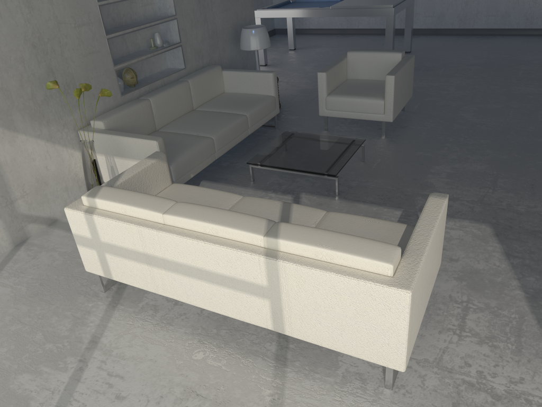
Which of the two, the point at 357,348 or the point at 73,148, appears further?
the point at 73,148

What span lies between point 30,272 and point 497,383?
2.79m

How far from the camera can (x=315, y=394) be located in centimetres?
209

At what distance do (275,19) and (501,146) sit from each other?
6526 millimetres

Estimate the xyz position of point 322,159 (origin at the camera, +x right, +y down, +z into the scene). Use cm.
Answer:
(41, -35, 377)

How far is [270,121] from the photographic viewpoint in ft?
17.0

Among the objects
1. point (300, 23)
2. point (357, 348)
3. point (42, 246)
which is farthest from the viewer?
point (300, 23)

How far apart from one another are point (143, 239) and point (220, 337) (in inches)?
25.2

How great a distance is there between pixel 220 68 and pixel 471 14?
5143 millimetres

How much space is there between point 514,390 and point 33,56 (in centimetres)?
350

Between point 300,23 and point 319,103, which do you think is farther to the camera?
point 300,23

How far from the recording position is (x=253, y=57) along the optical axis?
588 centimetres

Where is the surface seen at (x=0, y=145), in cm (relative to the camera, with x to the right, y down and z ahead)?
(-183, -39, 317)

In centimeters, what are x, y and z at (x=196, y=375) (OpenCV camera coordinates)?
(-36, 82, 224)

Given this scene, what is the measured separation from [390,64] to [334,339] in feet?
11.4

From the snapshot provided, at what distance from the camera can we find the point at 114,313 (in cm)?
267

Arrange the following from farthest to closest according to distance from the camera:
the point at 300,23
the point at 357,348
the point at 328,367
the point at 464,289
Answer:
the point at 300,23, the point at 464,289, the point at 328,367, the point at 357,348

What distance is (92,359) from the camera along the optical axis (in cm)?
238

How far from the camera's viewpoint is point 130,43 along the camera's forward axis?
433 cm

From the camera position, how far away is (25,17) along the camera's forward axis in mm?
3178

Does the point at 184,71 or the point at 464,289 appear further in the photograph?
the point at 184,71

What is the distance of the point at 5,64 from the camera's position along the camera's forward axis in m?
3.11

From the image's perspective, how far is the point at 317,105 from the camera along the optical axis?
18.1 feet
